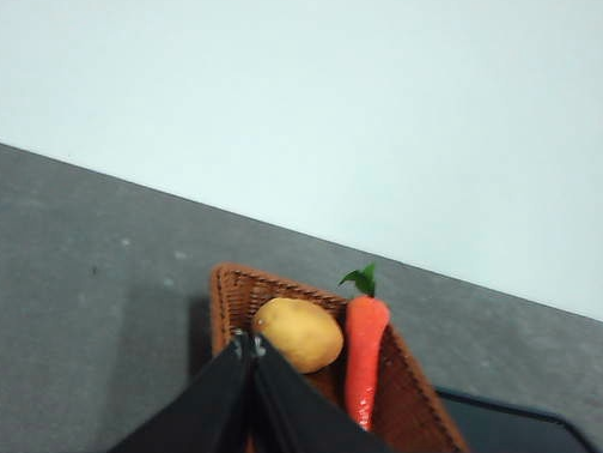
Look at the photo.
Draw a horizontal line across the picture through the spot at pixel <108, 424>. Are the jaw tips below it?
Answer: No.
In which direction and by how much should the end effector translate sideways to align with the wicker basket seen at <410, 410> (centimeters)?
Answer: It comes to 13.1 centimeters right.
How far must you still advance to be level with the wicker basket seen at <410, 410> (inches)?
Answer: Around 10.0 inches forward.
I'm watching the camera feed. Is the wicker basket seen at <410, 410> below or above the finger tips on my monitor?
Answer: The wicker basket seen at <410, 410> appears below the finger tips in the frame.
